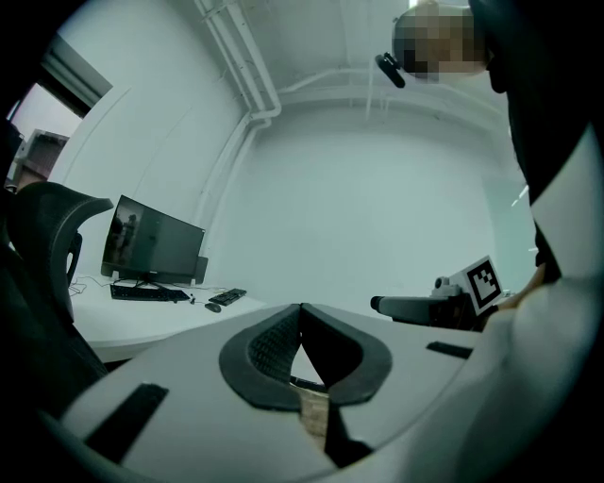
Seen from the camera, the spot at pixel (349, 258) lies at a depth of 113.4cm.
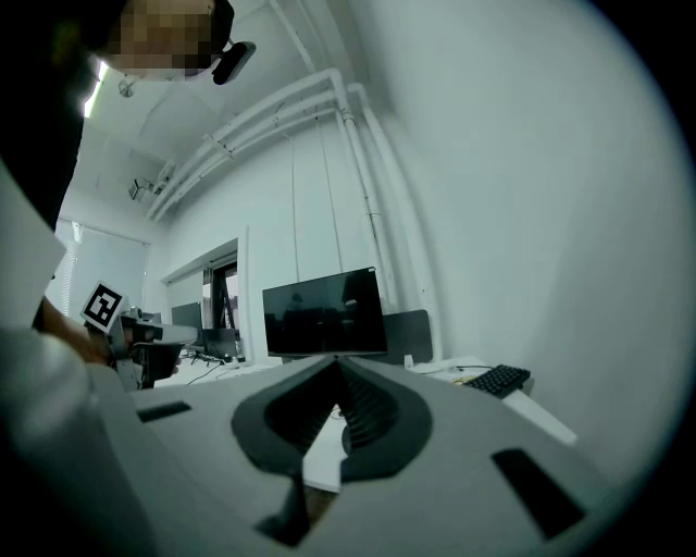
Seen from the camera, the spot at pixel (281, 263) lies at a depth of 110.3cm.
